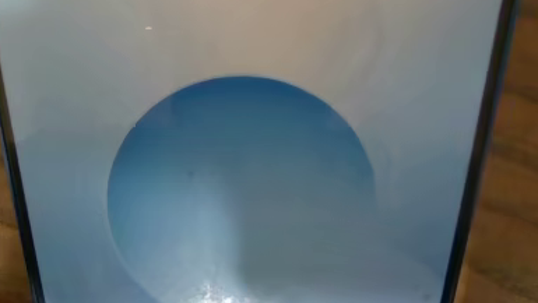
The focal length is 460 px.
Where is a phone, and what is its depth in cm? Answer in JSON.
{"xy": [245, 90], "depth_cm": 6.7}
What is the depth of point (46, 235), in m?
0.077
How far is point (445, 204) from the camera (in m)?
0.075
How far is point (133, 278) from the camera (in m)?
0.079
